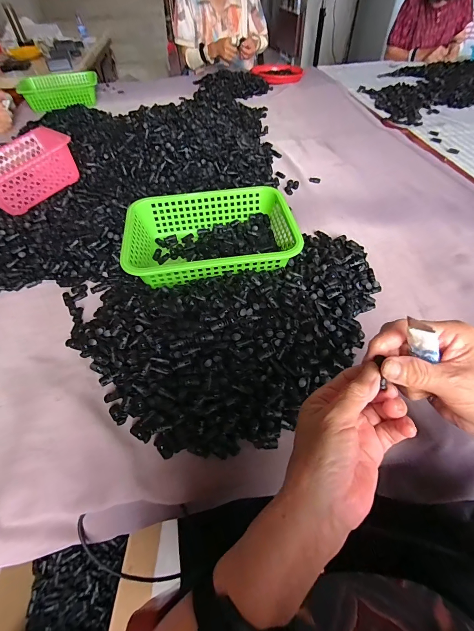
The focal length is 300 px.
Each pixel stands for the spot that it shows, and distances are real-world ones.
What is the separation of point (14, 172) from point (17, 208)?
71 millimetres

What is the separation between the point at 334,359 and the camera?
1.361 feet

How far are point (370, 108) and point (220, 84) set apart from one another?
66.7 centimetres

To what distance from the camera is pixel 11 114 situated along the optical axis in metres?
1.154

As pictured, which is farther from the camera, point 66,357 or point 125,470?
point 66,357

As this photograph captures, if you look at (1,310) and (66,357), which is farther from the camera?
(1,310)

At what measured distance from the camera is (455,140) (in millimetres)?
978

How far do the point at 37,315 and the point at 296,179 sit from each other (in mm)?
673

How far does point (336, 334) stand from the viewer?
1.478 ft

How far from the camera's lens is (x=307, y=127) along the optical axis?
1118 mm

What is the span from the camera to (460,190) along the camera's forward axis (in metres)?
0.766

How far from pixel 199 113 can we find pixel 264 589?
918 mm

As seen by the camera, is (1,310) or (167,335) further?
(1,310)

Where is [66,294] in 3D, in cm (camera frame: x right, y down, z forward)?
(-30.6, -3.7, 54.9)

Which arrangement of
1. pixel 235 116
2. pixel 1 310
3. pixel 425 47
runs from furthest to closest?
1. pixel 425 47
2. pixel 235 116
3. pixel 1 310

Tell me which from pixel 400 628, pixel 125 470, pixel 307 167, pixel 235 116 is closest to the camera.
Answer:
pixel 400 628

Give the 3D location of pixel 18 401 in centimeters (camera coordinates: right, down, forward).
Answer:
(-29.7, 11.7, 41.3)

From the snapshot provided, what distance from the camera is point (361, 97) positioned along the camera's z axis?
1334mm

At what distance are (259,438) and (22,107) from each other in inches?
62.17

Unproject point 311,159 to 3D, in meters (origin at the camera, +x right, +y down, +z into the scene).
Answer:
(0.217, -0.454, 0.885)

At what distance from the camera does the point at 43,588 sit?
644 millimetres

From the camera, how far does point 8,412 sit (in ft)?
1.337

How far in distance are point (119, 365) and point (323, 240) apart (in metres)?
0.450
